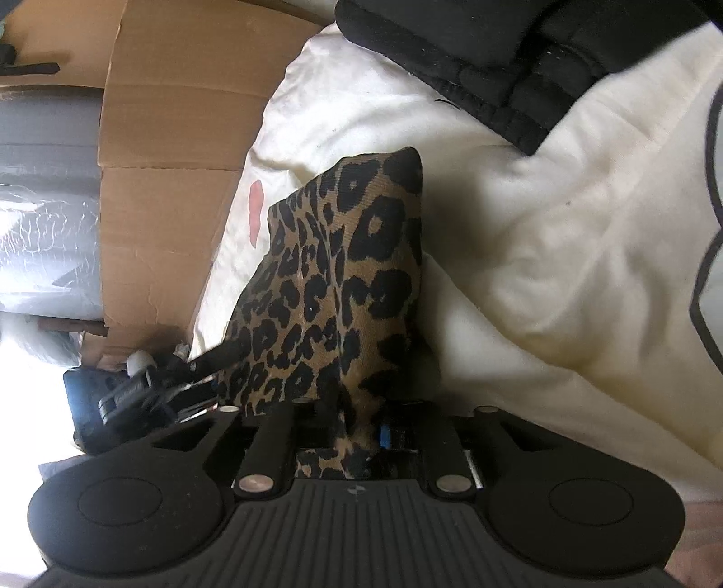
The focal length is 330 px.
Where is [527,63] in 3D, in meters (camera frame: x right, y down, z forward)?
(0.062, -0.090, 0.090)

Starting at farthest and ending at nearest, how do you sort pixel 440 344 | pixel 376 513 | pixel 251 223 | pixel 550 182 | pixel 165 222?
pixel 165 222 > pixel 251 223 > pixel 440 344 > pixel 550 182 > pixel 376 513

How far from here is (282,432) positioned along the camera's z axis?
0.075 m

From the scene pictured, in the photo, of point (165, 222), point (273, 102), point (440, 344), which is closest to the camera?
point (440, 344)

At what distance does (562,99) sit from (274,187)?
0.838ft

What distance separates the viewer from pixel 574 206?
0.302 ft

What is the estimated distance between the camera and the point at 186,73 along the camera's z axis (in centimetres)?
25.8

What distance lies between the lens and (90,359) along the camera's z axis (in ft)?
2.203

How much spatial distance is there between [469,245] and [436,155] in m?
0.049

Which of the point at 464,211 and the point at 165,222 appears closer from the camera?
the point at 464,211

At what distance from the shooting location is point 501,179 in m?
0.114

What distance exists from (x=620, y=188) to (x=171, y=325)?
85.0 centimetres

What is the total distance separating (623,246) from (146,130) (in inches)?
16.95

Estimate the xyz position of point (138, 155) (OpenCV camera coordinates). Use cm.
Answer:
(-27.2, -18.2, 31.4)

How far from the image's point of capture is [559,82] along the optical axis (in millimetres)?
86

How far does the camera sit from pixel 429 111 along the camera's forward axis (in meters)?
0.144

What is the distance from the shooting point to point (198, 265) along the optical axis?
556 mm

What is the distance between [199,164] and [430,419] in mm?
420

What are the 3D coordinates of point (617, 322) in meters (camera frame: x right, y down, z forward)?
(0.072, 0.005, 0.074)

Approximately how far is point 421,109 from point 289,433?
15.6 cm

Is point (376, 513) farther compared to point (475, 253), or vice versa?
point (475, 253)

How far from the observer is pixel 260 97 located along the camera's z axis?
317mm

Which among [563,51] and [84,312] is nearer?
[563,51]
